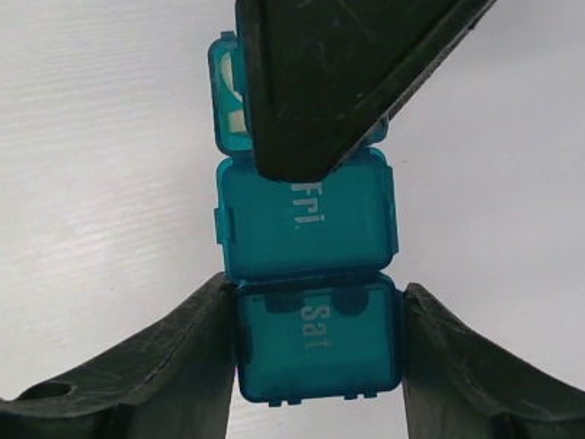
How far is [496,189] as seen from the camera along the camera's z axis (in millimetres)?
334

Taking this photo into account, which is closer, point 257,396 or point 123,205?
point 257,396

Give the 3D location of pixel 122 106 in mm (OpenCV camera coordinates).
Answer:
(-89, -59, 302)

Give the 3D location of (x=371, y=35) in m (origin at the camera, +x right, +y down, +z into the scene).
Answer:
(0.012, -0.028, 0.086)

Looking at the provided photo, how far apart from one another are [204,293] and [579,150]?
29.6 centimetres

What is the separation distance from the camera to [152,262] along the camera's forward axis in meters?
0.306

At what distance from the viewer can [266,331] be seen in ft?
0.419

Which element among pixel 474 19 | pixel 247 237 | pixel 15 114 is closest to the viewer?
pixel 474 19

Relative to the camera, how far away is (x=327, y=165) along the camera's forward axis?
0.317 feet

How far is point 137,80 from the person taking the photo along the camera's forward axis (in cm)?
30.3

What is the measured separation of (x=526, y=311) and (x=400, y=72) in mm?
293

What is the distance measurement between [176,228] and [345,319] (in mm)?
196

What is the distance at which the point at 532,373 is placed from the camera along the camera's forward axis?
0.083 m

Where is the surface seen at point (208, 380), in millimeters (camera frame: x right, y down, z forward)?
(-16, 31, 111)

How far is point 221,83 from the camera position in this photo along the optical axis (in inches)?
5.07

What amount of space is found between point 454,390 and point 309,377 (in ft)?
0.175

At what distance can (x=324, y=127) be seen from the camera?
0.308 feet

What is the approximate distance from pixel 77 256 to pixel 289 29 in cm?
24.4

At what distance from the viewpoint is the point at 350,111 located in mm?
91

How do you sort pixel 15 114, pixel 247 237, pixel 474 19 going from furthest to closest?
pixel 15 114 > pixel 247 237 > pixel 474 19

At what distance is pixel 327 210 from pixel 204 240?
194 millimetres

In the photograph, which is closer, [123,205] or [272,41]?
[272,41]

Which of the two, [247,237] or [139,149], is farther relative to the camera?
[139,149]
